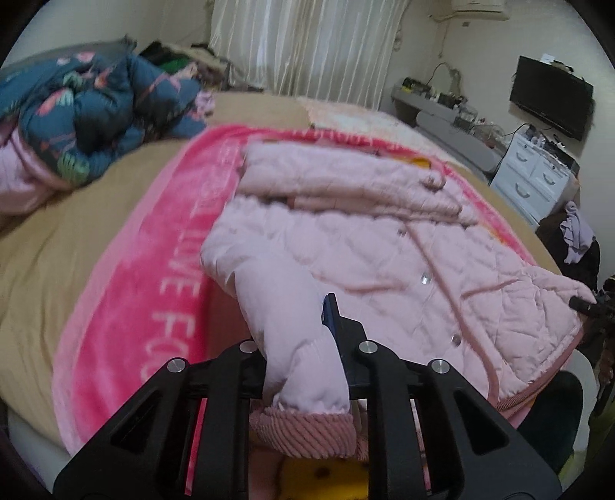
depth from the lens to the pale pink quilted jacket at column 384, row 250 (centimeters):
31.9
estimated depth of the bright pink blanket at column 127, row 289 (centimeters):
23.2
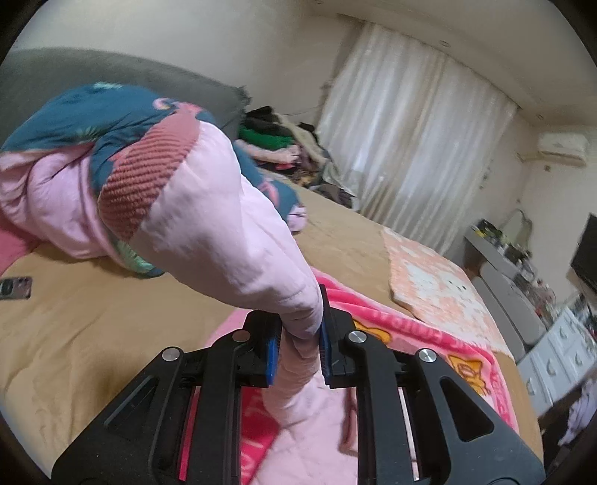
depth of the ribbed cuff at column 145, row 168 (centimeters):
4.8
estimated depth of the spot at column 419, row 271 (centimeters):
111.9
